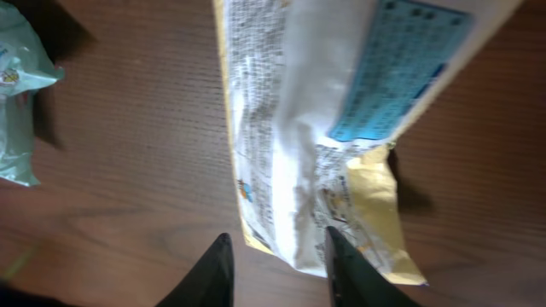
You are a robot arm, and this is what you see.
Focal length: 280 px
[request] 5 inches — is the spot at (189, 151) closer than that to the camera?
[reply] no
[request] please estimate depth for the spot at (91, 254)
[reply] 11 inches
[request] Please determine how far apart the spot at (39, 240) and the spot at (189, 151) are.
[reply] 9 inches
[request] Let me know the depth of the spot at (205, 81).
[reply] 7 inches
